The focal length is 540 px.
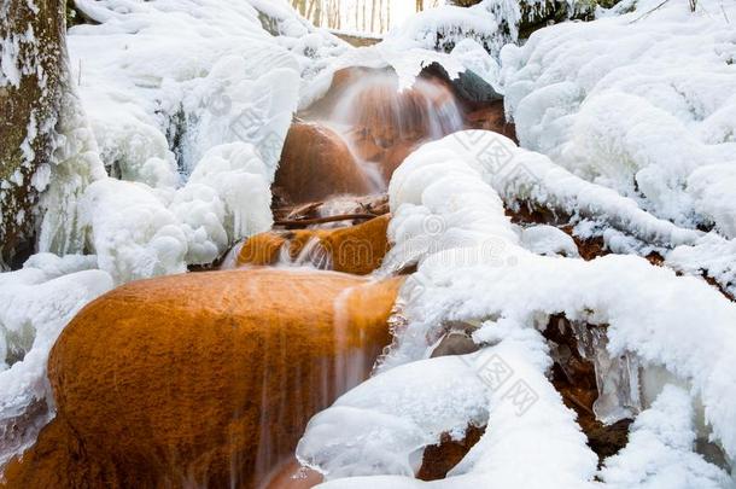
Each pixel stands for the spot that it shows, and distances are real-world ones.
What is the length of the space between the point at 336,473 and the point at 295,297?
1.28 m

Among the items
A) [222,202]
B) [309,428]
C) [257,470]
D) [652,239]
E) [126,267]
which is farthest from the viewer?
[222,202]

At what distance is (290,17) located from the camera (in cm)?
952

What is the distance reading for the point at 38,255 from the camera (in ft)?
11.8

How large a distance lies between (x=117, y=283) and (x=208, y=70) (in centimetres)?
341

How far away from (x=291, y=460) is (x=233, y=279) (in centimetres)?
100

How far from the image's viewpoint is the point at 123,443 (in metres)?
2.55

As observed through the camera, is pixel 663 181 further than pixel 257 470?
Yes

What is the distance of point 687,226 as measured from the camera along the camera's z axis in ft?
9.82

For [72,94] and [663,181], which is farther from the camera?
[72,94]

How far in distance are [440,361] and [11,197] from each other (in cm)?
314

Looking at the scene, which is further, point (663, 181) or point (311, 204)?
point (311, 204)

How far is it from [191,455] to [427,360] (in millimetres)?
1314

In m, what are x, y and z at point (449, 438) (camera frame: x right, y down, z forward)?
(0.26, 0.61, 1.71)

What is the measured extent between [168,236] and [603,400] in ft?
9.62

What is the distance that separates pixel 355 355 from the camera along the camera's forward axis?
261 centimetres

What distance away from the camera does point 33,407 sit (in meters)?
2.75

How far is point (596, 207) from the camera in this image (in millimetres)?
3213

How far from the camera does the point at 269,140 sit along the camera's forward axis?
5.70 metres

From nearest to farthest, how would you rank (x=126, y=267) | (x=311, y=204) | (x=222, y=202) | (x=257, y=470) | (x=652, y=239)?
1. (x=257, y=470)
2. (x=652, y=239)
3. (x=126, y=267)
4. (x=222, y=202)
5. (x=311, y=204)

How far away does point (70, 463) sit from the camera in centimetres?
272

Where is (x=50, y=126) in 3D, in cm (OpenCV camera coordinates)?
(-219, -81, 372)

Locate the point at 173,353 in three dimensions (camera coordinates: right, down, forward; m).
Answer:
(-0.88, 0.49, 2.43)
